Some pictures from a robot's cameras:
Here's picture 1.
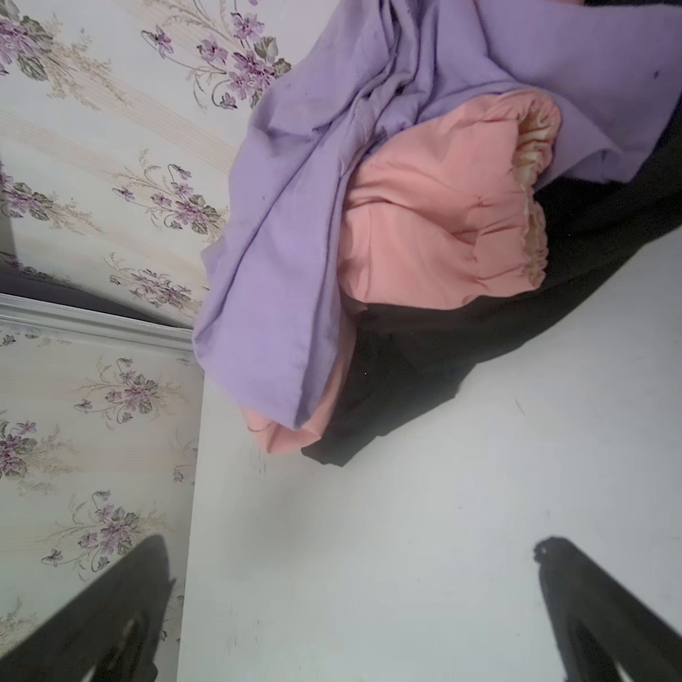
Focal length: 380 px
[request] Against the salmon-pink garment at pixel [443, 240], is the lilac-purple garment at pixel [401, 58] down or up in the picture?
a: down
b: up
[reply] b
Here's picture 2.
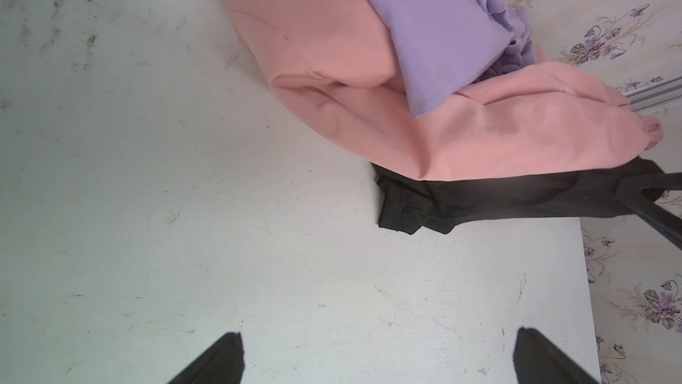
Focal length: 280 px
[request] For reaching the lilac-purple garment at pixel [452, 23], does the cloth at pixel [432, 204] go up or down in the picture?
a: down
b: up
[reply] b
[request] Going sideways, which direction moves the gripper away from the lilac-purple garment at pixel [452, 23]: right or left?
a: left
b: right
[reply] a
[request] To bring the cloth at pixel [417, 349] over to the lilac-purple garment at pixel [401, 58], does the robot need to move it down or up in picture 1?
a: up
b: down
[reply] a
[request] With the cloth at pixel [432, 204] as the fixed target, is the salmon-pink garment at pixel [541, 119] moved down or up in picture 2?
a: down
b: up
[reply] a
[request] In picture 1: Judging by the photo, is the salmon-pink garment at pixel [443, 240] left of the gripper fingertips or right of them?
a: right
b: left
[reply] a
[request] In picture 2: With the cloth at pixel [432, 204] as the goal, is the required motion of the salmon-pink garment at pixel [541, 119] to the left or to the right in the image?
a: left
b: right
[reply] a
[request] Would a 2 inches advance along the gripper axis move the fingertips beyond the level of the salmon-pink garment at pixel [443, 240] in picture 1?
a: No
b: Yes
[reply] a
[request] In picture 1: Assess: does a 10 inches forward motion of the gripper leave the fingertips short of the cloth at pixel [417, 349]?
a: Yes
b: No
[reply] b
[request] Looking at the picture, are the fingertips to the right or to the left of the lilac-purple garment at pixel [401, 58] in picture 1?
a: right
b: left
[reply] b
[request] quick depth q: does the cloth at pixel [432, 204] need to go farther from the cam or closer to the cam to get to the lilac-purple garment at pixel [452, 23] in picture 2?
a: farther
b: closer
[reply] b
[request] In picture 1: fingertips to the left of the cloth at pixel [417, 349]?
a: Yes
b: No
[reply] a
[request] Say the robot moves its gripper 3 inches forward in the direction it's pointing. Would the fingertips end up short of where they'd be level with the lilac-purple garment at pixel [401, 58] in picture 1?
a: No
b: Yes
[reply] b
